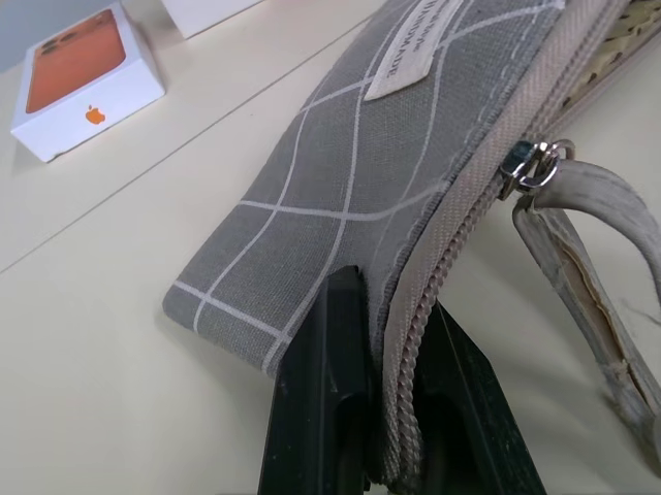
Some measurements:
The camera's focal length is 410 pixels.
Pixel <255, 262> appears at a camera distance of 13.1 centimetres.
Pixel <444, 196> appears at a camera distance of 6.9 centimetres.
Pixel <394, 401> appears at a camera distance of 6.2 centimetres.
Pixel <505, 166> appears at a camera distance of 6.6 centimetres.
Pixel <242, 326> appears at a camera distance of 12.0 centimetres.
